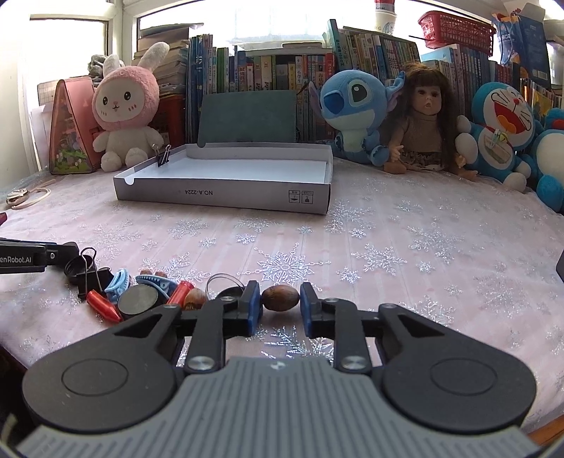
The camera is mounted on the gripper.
Find the depth of the brown nut @ (280,298). (in millimetres)
Approx. 142 mm
What distance separates the box @ (226,197) from the camera in millimetres?
Approx. 298 mm
Tell me if point (223,306) is nearer to the camera than 46 mm.
No
I'm wondering how far the box @ (226,197) is from point (294,261). (in millimetres)
Approx. 125 mm
